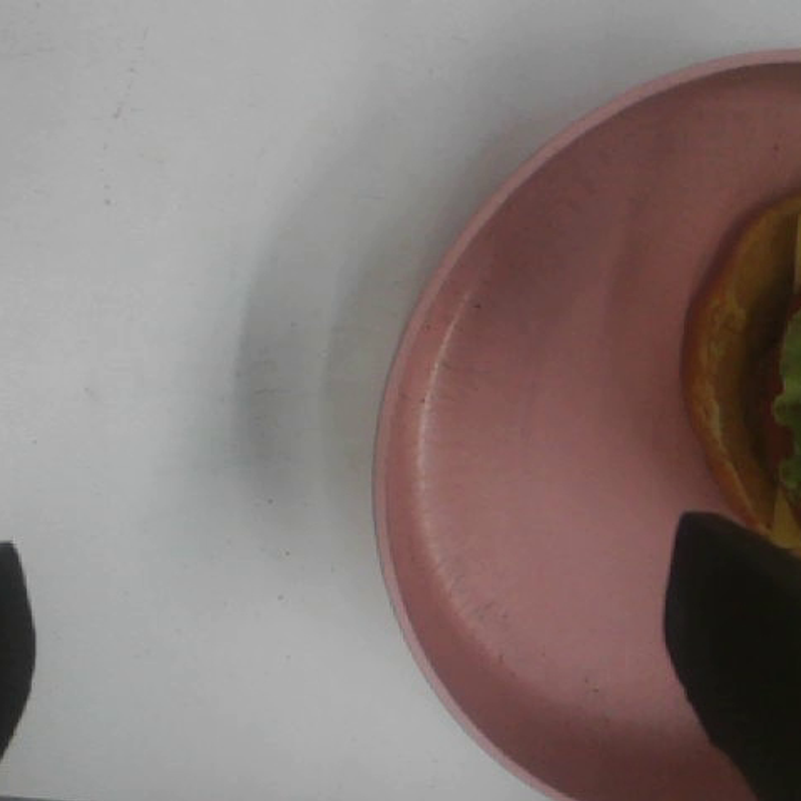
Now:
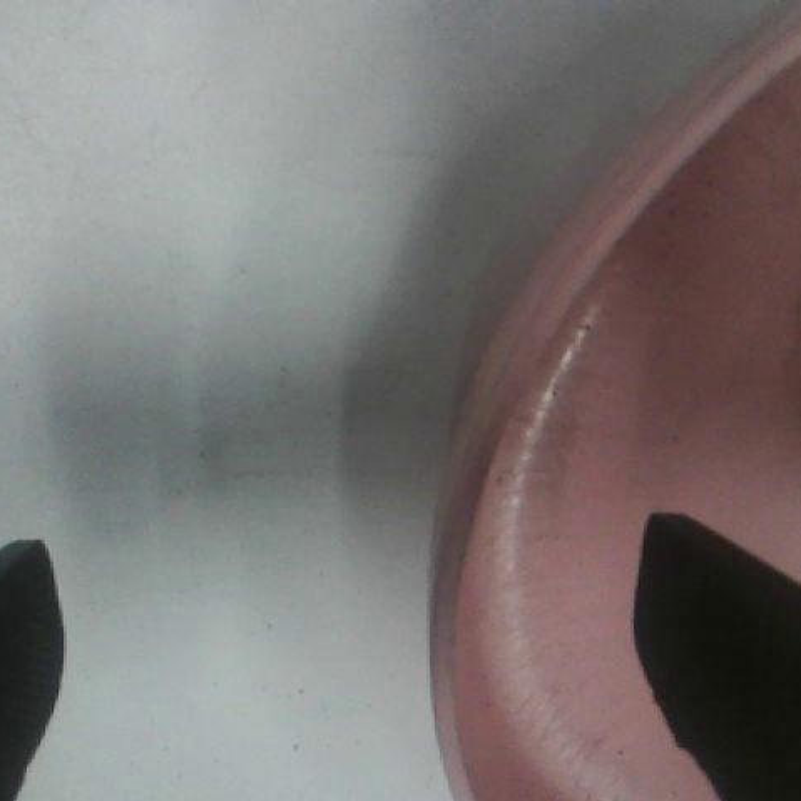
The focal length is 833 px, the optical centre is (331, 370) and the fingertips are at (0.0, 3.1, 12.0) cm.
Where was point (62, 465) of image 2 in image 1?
[152, 374]
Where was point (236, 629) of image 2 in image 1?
[247, 501]
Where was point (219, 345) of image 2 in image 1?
[255, 303]
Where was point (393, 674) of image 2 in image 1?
[351, 543]
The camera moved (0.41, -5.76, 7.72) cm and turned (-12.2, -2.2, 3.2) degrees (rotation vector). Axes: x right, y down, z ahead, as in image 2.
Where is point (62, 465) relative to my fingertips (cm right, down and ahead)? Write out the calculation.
Same point in image 1: (152, 374)
Lens distortion: small
Without the rotation = (152, 374) rotated by (12.2, 2.2, -3.2) degrees = (177, 204)
Parallax in y = 204 − 465 = -261 px
Pixels from centre = 204 − 370 = -166 px
Depth = (focal length × move down − pixels from centre × move ahead) ÷ parallax = (833 × (-5.76) − (-166) × 7.72) ÷ (-261) = (-4798.08 − (-1281.52)) ÷ (-261) = -3516.56 ÷ (-261) = 13.5 cm
Right of the camera = (x − centre x) × depth ÷ focal length = (62 − 331) × 13.5 ÷ 833 = -4.4 cm
Down from the camera = (y − centre y) × depth ÷ focal length = (465 − 370) × 13.5 ÷ 833 = 1.5 cm
From the fingertips = (right, down, depth) − fingertips = (-4.4, 1.5, 13.5) − (0.0, 3.1, 12.0) = (-4.4, -1.6, 1.5) cm
Would the fingertips close on that exact spot? no
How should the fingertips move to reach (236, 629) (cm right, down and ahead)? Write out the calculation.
Same point in image 1: (247, 501)
Lens distortion: small
Without the rotation = (247, 501) rotated by (12.2, 2.2, -3.2) degrees = (282, 326)
Parallax in y = 326 − 629 = -303 px
Pixels from centre = 326 − 370 = -44 px
Depth = (focal length × move down − pixels from centre × move ahead) ÷ parallax = (833 × (-5.76) − (-44) × 7.72) ÷ (-303) = (-4798.08 − (-339.68)) ÷ (-303) = -4458.4 ÷ (-303) = 14.7 cm
Right of the camera = (x − centre x) × depth ÷ focal length = (236 − 331) × 14.7 ÷ 833 = -1.7 cm
Down from the camera = (y − centre y) × depth ÷ focal length = (629 − 370) × 14.7 ÷ 833 = 4.6 cm
From the fingertips = (right, down, depth) − fingertips = (-1.7, 4.6, 14.7) − (0.0, 3.1, 12.0) = (-1.7, 1.5, 2.7) cm
Would the fingertips close on that exact spot? no
